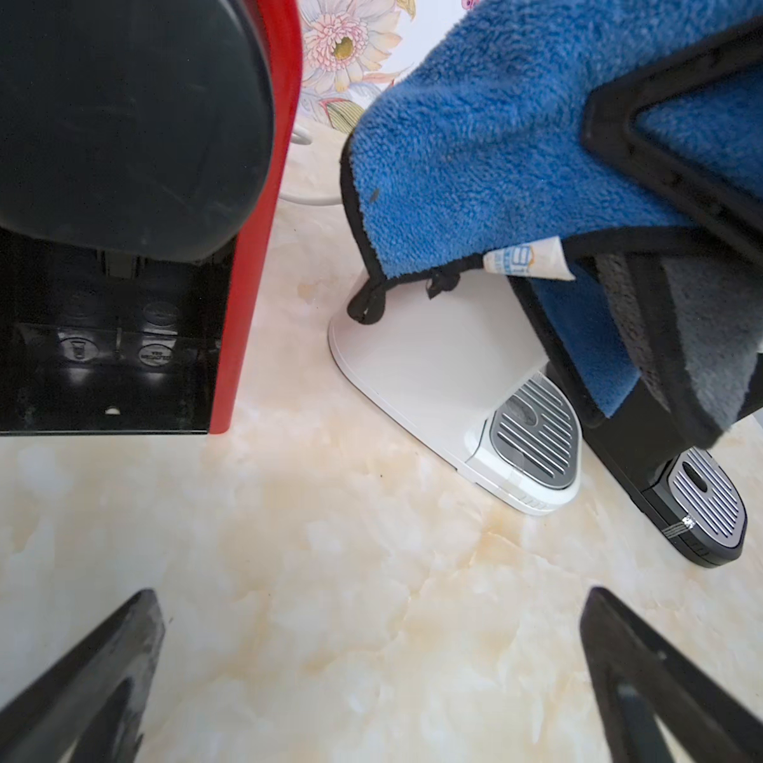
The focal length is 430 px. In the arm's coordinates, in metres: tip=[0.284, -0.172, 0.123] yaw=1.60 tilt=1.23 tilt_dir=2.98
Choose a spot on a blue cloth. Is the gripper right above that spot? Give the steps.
Blue cloth: at (471, 163)
Going straight down, the gripper lands at: (247, 682)
Error right in the picture ≈ 0.013 m
Error up in the picture ≈ 0.121 m
Picture right, in the arm's axes = (cos(yaw), sin(yaw)) = (cos(1.60), sin(1.60)) = (-0.029, 1.000)
Picture up, in the arm's axes = (-sin(yaw), cos(yaw)) = (-1.000, -0.029)
Move = error right × picture right + error up × picture up = 0.013 × (-0.029, 1.000) + 0.121 × (-1.000, -0.029) = (-0.121, 0.009) m
Target = tip + move = (0.284, -0.172) + (-0.121, 0.009) = (0.163, -0.163) m
Length of the move = √((-0.121)² + 0.009²) = 0.121 m
Lined up (within 0.02 m)? 0.121 ≥ 0.02, so no
